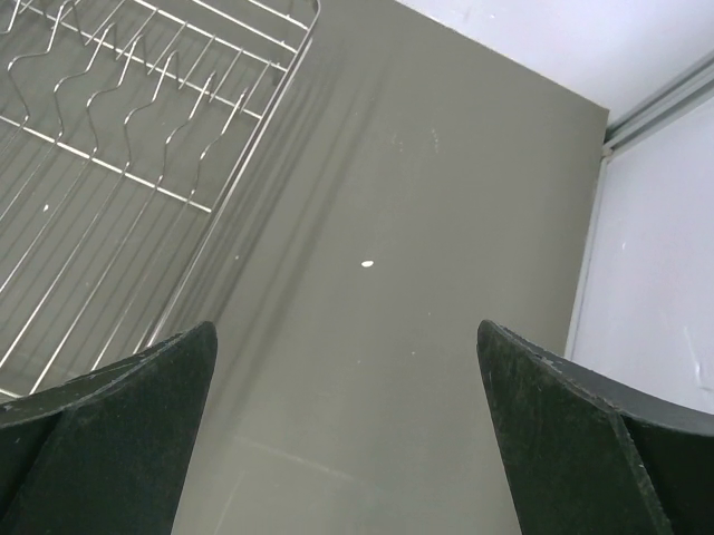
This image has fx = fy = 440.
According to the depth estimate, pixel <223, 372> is 14.8 inches from the camera.
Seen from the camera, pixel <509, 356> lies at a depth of 4.7 inches.
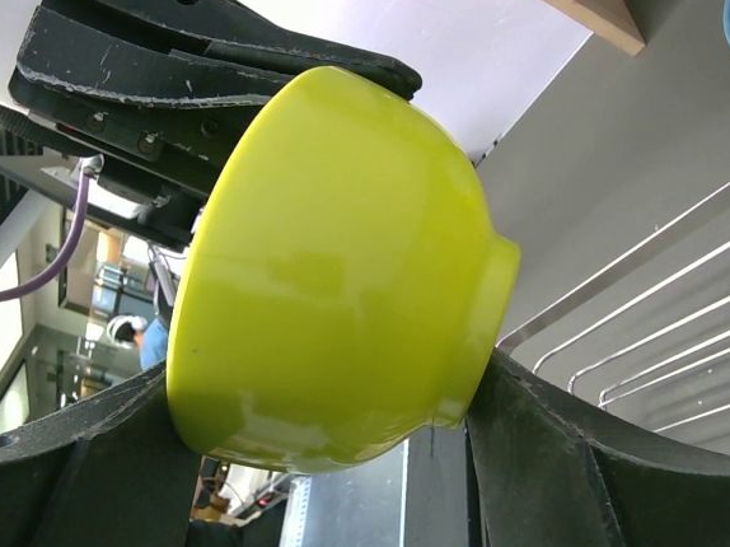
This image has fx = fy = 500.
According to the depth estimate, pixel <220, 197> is 3.5 inches from the camera.
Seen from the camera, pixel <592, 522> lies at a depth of 2.7 inches.
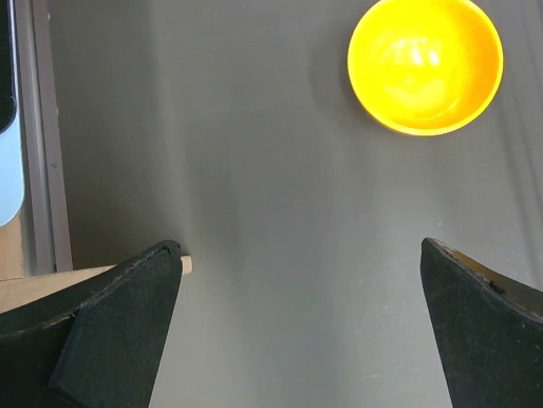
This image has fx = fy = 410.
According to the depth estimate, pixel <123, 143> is 15.0 inches from the camera.
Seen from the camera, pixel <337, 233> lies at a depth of 13.7 inches.
